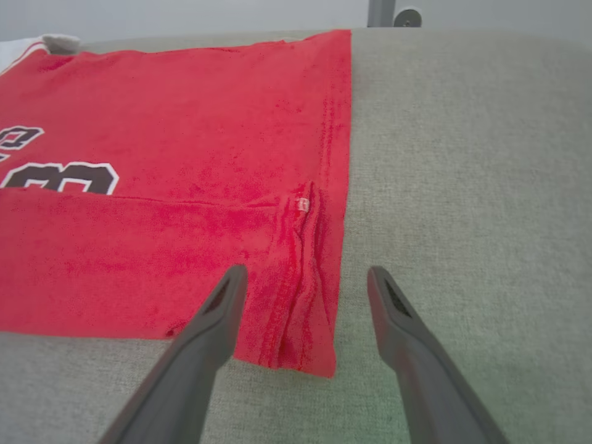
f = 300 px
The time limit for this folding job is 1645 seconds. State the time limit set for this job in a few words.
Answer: 1645 seconds
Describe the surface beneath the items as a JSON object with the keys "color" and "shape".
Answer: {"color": "greyish green", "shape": "flat"}
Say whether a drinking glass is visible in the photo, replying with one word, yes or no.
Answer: No
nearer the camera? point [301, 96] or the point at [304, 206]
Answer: The point at [304, 206] is in front.
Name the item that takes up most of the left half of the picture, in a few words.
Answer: A folded piece of red fabric
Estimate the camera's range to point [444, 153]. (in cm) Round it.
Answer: It's about 20 centimeters away.
